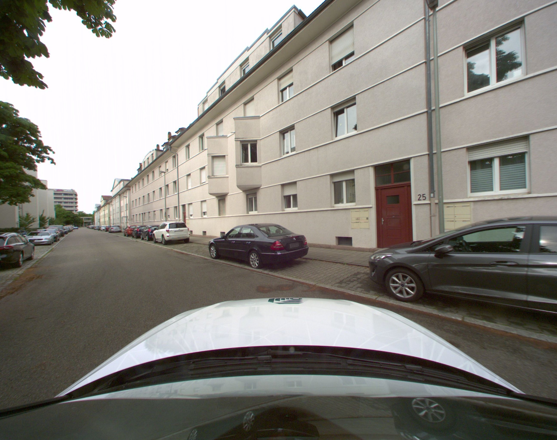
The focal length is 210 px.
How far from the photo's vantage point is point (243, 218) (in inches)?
574

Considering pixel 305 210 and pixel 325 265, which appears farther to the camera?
pixel 305 210

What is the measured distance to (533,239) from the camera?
2867 millimetres

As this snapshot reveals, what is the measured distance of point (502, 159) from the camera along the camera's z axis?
20.1 ft

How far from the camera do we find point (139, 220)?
38697 mm

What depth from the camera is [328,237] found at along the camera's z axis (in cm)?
968

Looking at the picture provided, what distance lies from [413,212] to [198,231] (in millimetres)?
17925

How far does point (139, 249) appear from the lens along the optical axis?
43.8ft

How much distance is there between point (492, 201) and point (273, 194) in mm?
9095

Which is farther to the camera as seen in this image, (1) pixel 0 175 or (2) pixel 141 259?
(1) pixel 0 175

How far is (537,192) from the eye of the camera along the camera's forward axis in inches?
208

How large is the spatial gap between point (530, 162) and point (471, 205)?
1.53 metres

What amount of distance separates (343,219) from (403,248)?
17.1 ft

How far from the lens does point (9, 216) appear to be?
3154cm

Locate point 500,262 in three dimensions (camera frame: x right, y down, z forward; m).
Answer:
(3.08, 0.60, 2.94)

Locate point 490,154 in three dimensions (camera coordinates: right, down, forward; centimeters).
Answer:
(598, -182, 600)

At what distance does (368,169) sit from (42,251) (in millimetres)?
22137

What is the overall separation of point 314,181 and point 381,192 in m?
3.15

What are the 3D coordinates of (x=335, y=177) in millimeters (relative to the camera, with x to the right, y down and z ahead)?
(2407, -1867, 9490)

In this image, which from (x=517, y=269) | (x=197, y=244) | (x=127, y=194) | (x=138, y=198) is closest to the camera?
(x=517, y=269)

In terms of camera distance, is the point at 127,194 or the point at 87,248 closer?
the point at 87,248

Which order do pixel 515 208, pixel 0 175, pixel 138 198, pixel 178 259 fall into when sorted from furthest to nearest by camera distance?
pixel 138 198 → pixel 0 175 → pixel 178 259 → pixel 515 208

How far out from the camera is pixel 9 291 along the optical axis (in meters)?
5.48
